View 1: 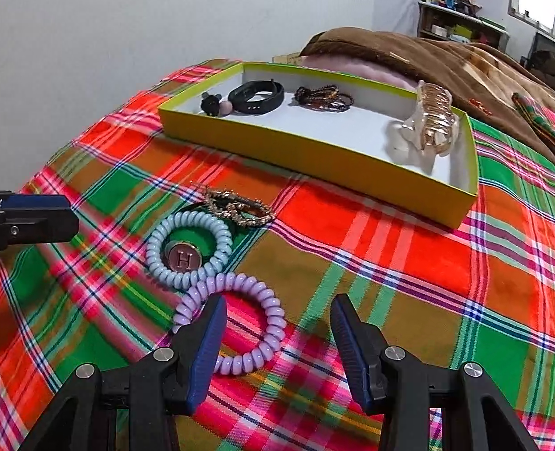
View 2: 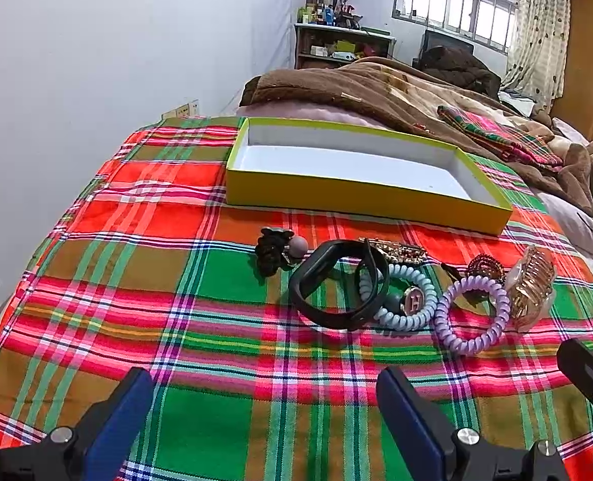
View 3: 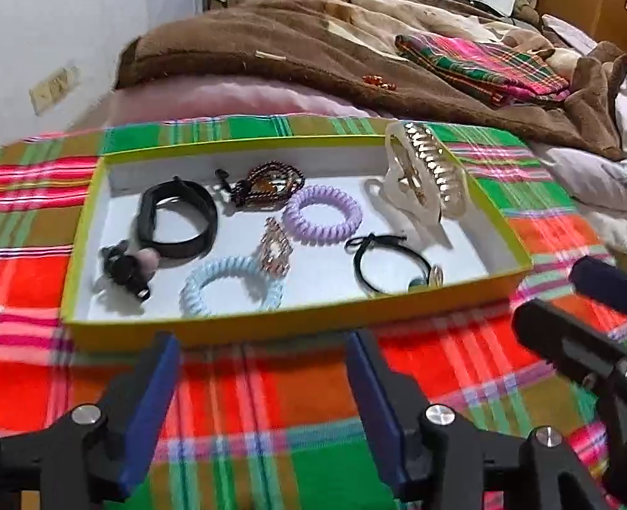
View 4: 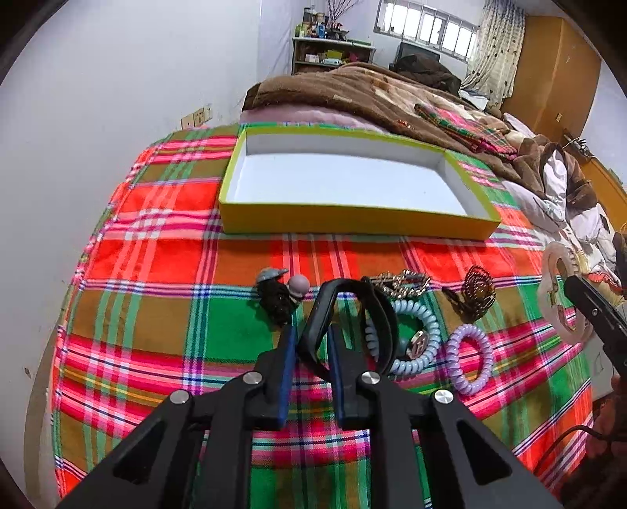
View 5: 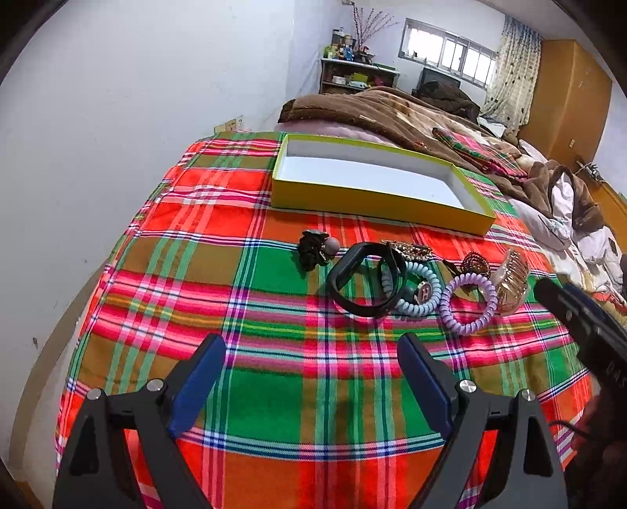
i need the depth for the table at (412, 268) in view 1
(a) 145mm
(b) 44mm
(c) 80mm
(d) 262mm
(a)
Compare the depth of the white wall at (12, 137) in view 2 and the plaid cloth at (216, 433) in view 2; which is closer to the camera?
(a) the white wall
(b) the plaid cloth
(b)
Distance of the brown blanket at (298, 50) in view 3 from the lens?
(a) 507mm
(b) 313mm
(a)
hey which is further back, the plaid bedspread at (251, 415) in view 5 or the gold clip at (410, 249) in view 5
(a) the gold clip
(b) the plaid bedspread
(a)
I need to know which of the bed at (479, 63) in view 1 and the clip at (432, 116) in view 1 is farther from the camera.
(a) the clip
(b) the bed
(b)
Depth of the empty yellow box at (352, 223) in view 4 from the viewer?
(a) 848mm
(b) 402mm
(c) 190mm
(c)
